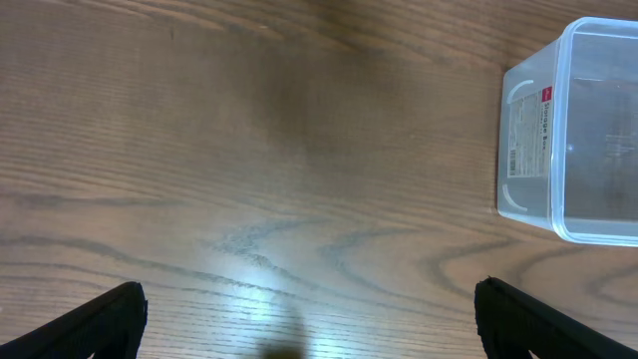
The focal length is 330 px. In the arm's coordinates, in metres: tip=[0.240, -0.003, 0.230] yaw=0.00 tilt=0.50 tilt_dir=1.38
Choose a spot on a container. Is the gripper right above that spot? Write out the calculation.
Container: at (545, 154)
Spot straight below the gripper: (295, 219)
Offset right in the picture: about 0.206 m
Offset up in the picture: about 0.063 m
Picture right, in the arm's axes = (cos(yaw), sin(yaw)) = (cos(0.00), sin(0.00)) = (1.000, 0.000)
Picture up, in the arm's axes = (-sin(yaw), cos(yaw)) = (0.000, 1.000)
Move = offset right * picture right + offset up * picture up = 0.206 * (1.000, 0.000) + 0.063 * (0.000, 1.000) = (0.206, 0.063) m
New position = tip + move = (0.240, -0.003) + (0.206, 0.063) = (0.446, 0.060) m
Distance to move = sqrt(0.206^2 + 0.063^2) = 0.215 m
Lined up (within 0.02 m)? 0.215 >= 0.02, so no
